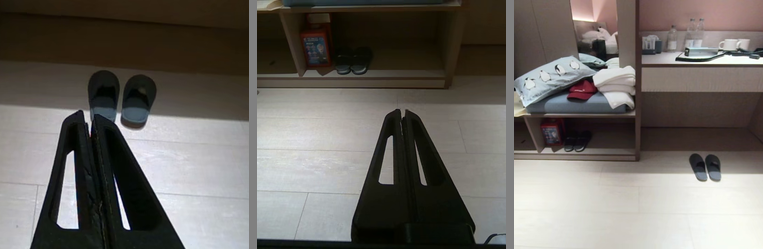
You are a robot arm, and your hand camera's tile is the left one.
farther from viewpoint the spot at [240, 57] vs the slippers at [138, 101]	spot at [240, 57]
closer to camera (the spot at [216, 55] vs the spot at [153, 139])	spot at [153, 139]
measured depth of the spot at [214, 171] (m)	1.0
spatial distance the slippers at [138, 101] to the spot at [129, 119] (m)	0.1
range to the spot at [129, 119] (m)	1.1
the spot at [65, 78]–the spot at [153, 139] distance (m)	0.4
